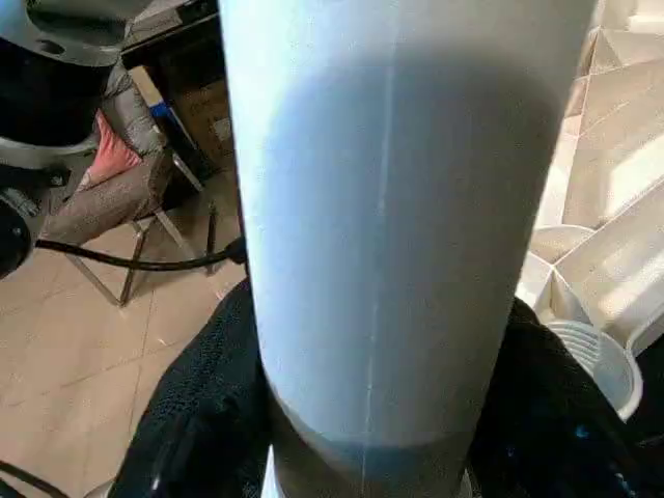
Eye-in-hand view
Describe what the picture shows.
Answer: A large white cylinder fills the middle of the view between dark gripper fingers, with a chair and tiled floor on the left and a white plastic structure on the right.
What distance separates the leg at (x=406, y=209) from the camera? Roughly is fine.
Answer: 5 cm
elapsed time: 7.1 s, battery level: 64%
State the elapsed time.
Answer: 7.1 s
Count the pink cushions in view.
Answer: One
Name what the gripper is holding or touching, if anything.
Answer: A smooth white cylinder
